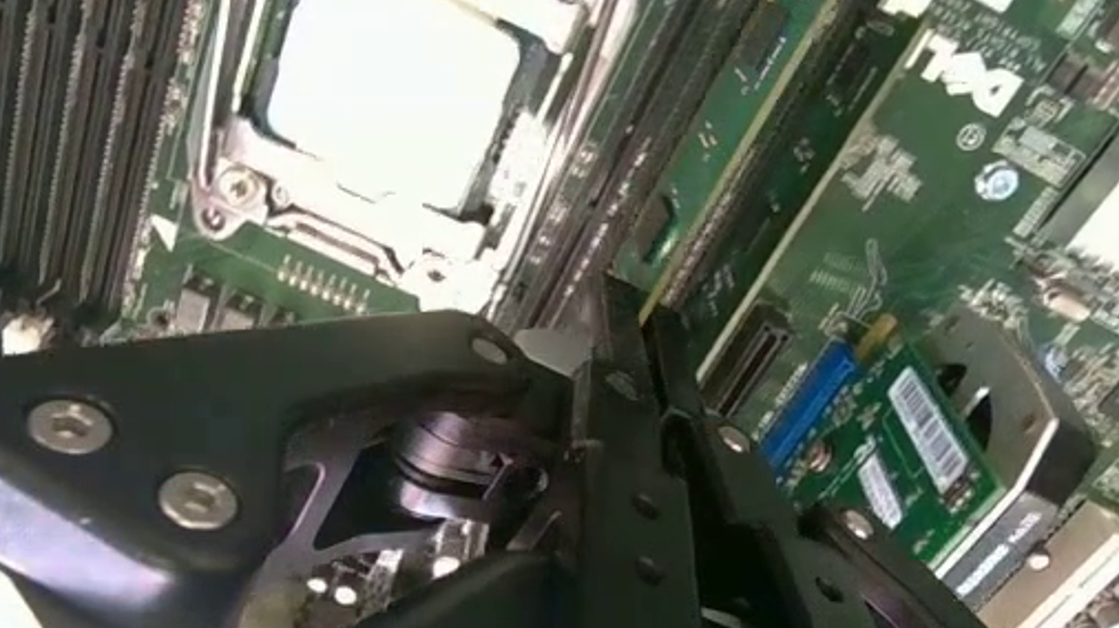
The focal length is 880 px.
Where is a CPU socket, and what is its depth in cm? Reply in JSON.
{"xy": [419, 34], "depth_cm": 16.9}
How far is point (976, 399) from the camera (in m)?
0.156
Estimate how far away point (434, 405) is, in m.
0.112
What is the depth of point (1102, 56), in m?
0.169
